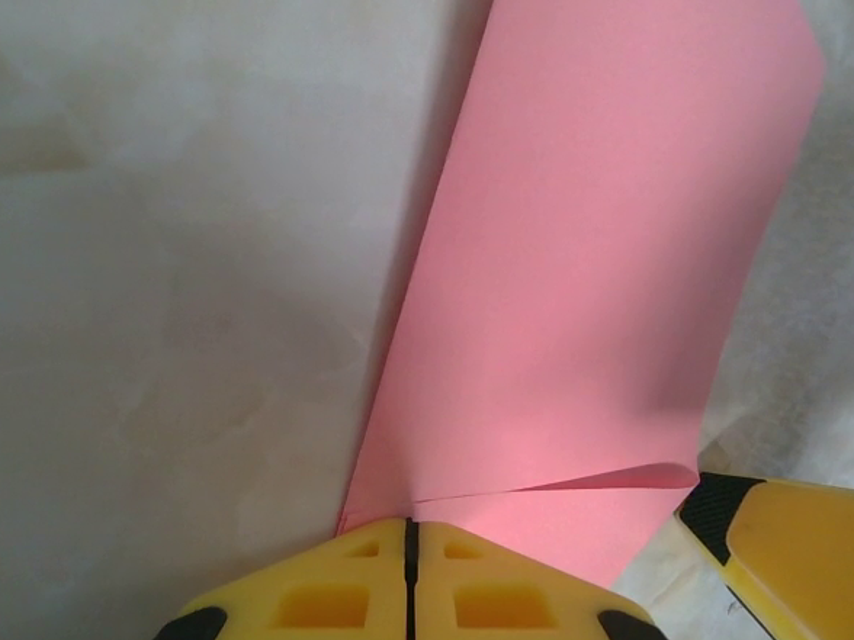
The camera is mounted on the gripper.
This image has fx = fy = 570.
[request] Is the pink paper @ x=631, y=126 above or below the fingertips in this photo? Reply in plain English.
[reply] In the photo, the pink paper @ x=631, y=126 is above the fingertips.
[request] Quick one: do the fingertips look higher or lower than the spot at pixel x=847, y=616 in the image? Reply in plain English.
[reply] The fingertips are higher in the image.
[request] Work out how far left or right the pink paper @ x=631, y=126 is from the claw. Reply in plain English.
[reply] The TCP must translate sideways to align with the pink paper @ x=631, y=126, by 3.9 centimetres right.
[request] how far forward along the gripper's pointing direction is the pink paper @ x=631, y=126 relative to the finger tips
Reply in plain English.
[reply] Depth-wise, along the approach, the pink paper @ x=631, y=126 lies in front of the fingers by 3.8 centimetres.
